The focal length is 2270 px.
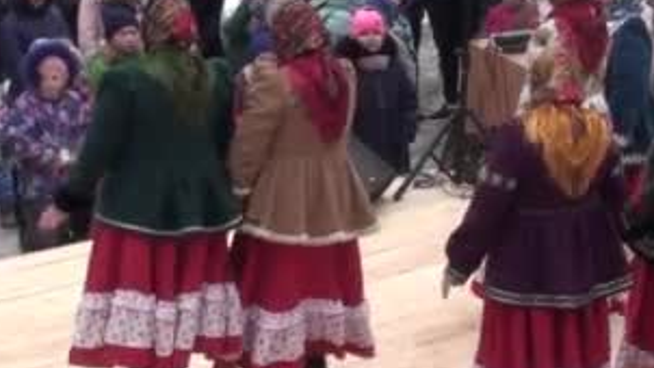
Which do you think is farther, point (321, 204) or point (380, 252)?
point (380, 252)

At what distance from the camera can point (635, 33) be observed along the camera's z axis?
9499 mm

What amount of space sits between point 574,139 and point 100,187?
1.80 meters

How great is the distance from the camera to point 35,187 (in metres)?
10.6

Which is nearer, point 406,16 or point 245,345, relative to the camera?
point 245,345

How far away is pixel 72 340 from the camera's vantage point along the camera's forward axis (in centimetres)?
883

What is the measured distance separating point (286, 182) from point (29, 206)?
8.88ft

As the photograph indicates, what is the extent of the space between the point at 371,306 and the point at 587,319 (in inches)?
85.0

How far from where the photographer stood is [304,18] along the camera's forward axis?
8.08 m

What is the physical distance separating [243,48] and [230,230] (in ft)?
11.5

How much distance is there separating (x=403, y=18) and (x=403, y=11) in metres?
0.45

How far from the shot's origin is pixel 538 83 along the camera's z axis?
736cm

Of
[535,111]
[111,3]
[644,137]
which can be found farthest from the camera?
[111,3]

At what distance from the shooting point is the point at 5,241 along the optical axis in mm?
11646

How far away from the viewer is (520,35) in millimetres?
12128

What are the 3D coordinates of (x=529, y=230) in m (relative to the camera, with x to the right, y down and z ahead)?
(0.67, 0.15, 7.52)

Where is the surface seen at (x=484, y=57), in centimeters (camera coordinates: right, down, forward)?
(82, -66, 1185)

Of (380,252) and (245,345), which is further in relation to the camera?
(380,252)

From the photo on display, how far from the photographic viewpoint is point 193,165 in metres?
8.05

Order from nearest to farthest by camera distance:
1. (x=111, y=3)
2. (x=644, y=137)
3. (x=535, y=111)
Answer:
(x=535, y=111)
(x=644, y=137)
(x=111, y=3)

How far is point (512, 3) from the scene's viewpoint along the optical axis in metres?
12.7

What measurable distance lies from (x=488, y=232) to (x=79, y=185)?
58.7 inches

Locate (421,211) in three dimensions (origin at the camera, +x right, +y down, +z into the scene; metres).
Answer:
(0.46, 0.13, 11.14)
